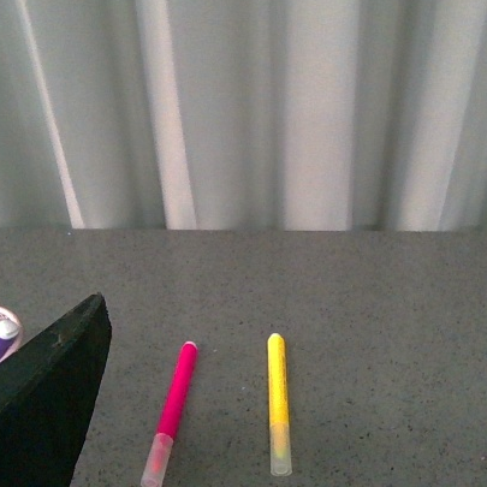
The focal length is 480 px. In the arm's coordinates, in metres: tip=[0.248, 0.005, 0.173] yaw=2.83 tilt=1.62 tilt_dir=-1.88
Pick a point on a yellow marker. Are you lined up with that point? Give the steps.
Yellow marker: at (280, 468)
Going straight down, the gripper lands: below the image
Error right in the image ≈ 0.000 m
Error up in the image ≈ 0.147 m
Image right, in the arm's axes = (cos(yaw), sin(yaw)) = (cos(2.83), sin(2.83)) = (-0.952, 0.307)
Image up, in the arm's axes = (-sin(yaw), cos(yaw)) = (-0.307, -0.952)
Move = error right × image right + error up × image up = 0.000 × (-0.952, 0.307) + 0.147 × (-0.307, -0.952) = (-0.045, -0.140) m
Goal = tip + move = (0.248, 0.005) + (-0.045, -0.140) = (0.203, -0.135) m
Length of the move = √((-0.045)² + (-0.140)²) = 0.147 m
Lined up (within 0.02 m)? 0.147 ≥ 0.02, so no
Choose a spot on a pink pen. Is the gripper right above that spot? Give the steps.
Pink pen: at (155, 468)
Going straight down, the gripper lands: below the image
Error right in the image ≈ -0.093 m
Error up in the image ≈ 0.146 m
Image right, in the arm's axes = (cos(yaw), sin(yaw)) = (cos(2.83), sin(2.83)) = (-0.952, 0.307)
Image up, in the arm's axes = (-sin(yaw), cos(yaw)) = (-0.307, -0.952)
Move = error right × image right + error up × image up = -0.093 × (-0.952, 0.307) + 0.146 × (-0.307, -0.952) = (0.044, -0.168) m
Goal = tip + move = (0.248, 0.005) + (0.044, -0.168) = (0.292, -0.163) m
Length of the move = √(0.044² + (-0.168)²) = 0.174 m
Lined up (within 0.02 m)? 0.174 ≥ 0.02, so no
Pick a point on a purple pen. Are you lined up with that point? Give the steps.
Purple pen: at (6, 331)
Going straight down, the gripper lands: below the image
Error right in the image ≈ -0.193 m
Error up in the image ≈ 0.179 m
Image right, in the arm's axes = (cos(yaw), sin(yaw)) = (cos(2.83), sin(2.83)) = (-0.952, 0.307)
Image up, in the arm's axes = (-sin(yaw), cos(yaw)) = (-0.307, -0.952)
Move = error right × image right + error up × image up = -0.193 × (-0.952, 0.307) + 0.179 × (-0.307, -0.952) = (0.129, -0.230) m
Goal = tip + move = (0.248, 0.005) + (0.129, -0.230) = (0.377, -0.225) m
Length of the move = √(0.129² + (-0.230)²) = 0.264 m
Lined up (within 0.02 m)? 0.264 ≥ 0.02, so no
